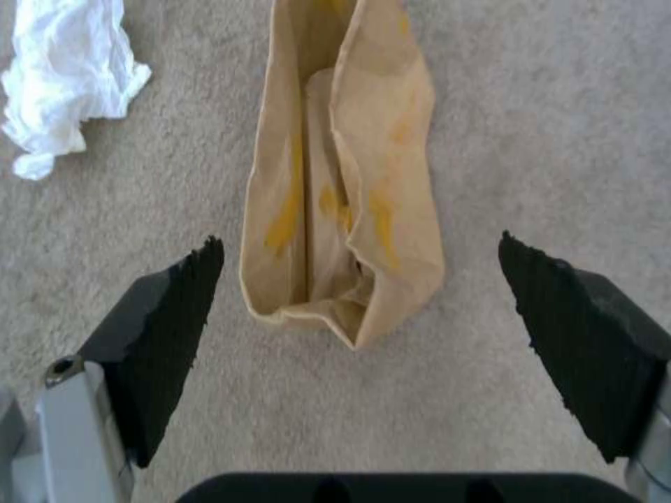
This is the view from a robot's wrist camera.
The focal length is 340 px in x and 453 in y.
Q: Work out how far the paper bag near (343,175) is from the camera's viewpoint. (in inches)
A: About 8.4 in
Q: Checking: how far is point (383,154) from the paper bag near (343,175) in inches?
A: About 1.1 in
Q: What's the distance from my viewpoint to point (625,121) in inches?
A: About 10.0 in
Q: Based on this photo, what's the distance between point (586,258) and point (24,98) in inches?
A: About 15.4 in
